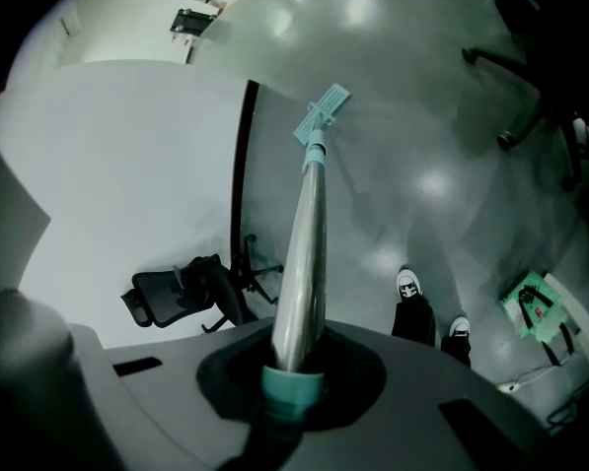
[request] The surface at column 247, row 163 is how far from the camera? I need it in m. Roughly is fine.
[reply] roughly 0.86 m
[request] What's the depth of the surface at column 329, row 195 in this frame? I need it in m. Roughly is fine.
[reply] roughly 0.62 m
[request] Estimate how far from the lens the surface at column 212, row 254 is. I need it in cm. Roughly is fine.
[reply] roughly 102 cm
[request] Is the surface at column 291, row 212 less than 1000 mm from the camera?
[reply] yes
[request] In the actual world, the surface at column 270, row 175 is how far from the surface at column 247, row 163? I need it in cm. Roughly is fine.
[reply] roughly 22 cm
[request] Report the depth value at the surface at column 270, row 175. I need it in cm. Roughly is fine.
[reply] roughly 78 cm
